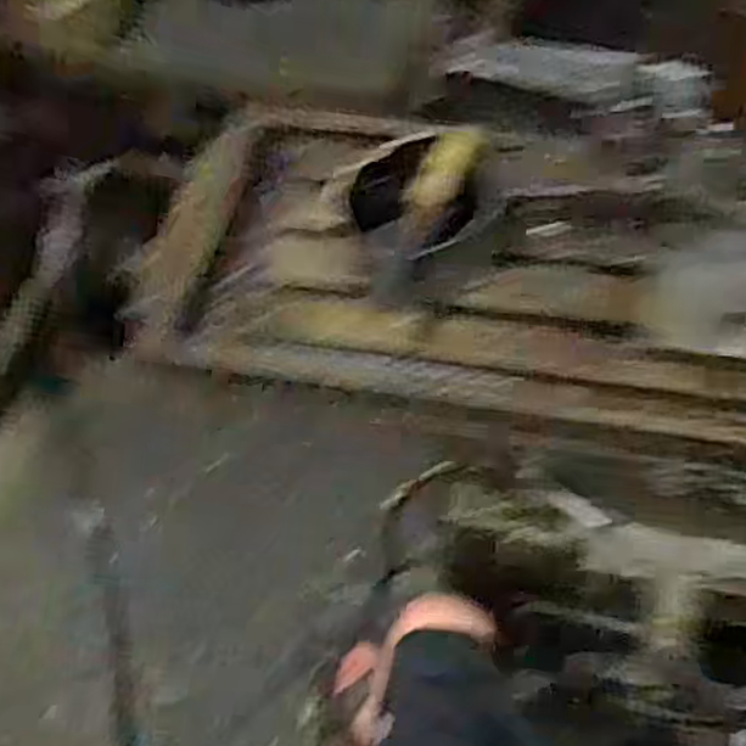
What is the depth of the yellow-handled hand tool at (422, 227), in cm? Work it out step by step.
Edge pixels: (476, 128), (379, 303)
Physical size across the view ≈ 13.5 cm
Size in the image = √((476 − 379)² + (303 − 128)²) = 200 px
Focal length ≈ 830 px
Distance = focal length × physical size ÷ size in the image = 830 × 13.5 ÷ 200 = 56.0 cm
